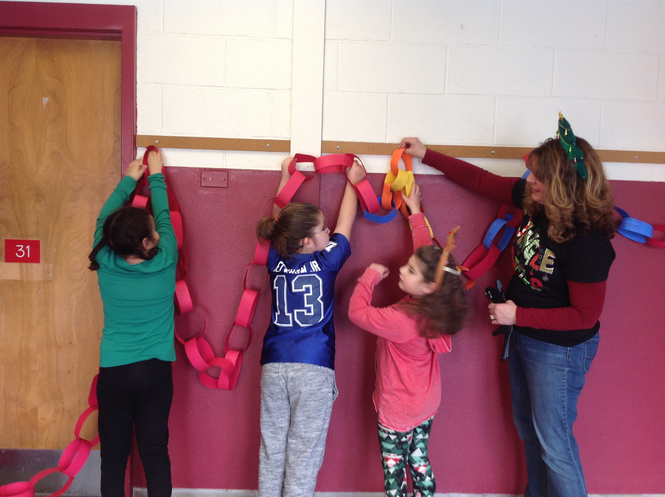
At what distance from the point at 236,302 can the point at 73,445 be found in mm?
947

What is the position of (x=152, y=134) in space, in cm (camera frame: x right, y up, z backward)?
(-79, 50, -187)

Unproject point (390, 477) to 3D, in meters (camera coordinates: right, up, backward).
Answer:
(0.23, -0.92, -1.72)

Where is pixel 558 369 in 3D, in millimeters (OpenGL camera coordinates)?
(863, -462, -1632)

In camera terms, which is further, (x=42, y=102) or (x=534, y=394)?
(x=42, y=102)

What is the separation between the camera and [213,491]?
202cm

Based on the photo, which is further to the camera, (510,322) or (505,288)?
(505,288)

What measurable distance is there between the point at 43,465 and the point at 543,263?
96.2 inches

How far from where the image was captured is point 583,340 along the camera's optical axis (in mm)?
1644

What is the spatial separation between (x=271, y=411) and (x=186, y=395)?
1.71 feet

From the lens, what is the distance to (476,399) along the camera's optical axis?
2.01 meters

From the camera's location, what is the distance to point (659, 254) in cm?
198

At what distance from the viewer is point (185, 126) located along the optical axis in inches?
73.8

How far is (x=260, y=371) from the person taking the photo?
1.96 m

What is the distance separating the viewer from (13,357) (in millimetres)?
2053

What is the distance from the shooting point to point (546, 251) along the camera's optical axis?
1.58m

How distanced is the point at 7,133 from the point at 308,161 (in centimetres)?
142

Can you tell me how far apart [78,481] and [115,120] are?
1.71 meters

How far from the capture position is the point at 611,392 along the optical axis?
201 centimetres

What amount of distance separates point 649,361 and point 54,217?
2889 millimetres

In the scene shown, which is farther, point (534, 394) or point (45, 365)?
point (45, 365)
